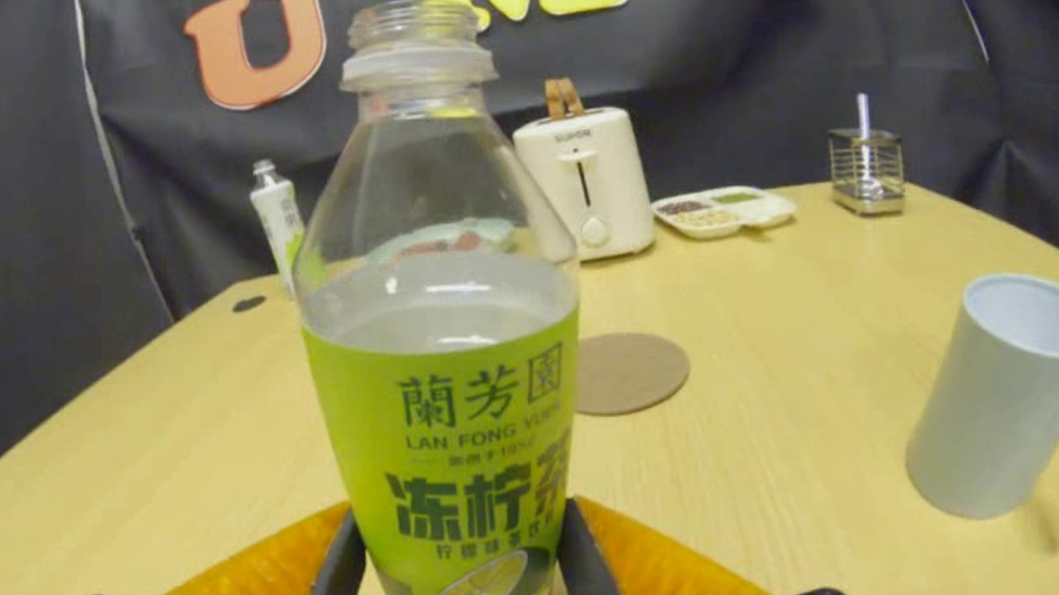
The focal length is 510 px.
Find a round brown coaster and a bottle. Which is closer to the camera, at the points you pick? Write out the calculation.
Round brown coaster: pixel (628, 364), depth ≈ 30.1 cm
Bottle: pixel (433, 270), depth ≈ 8.9 cm
Compare the depths: 8.9 < 30.1
Closer: bottle
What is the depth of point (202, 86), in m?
0.782
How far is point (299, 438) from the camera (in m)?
0.312
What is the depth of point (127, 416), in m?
0.394
